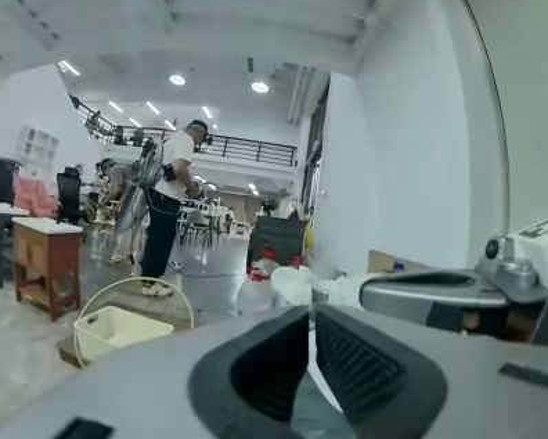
- Check whether the distance from the camera to the spot at (234, 287) is below 6 m.
- Yes.
- Find the distance between the spot at (318, 254) and the spot at (375, 65). In m, please.
- My estimate is 2.08 m.
- Give me the range from the camera to the spot at (318, 254). In m, please.
- Its depth is about 2.50 m.
